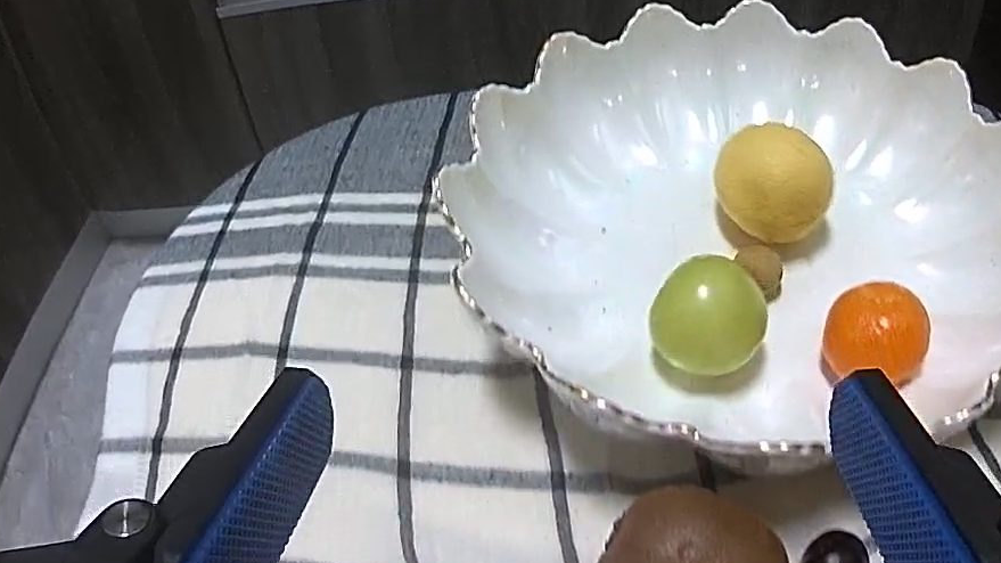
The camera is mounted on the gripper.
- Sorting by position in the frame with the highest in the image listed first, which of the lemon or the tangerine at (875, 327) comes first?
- the lemon
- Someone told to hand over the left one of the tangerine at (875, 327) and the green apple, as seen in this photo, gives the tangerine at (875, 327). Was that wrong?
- yes
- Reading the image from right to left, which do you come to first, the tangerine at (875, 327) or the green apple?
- the tangerine
